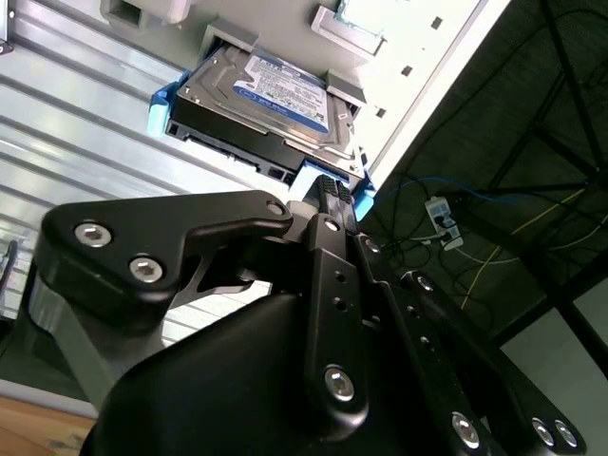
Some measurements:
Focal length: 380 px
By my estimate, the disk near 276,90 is 232 millimeters from the camera.
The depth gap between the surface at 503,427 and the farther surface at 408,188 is 1206 millimeters.
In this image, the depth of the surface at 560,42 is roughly 975 millimeters.
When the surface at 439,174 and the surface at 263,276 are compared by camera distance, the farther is the surface at 439,174.
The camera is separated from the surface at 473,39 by 295 millimeters.
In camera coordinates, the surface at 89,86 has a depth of 324 millimeters.
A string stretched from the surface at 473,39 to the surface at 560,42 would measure 931 millimeters.
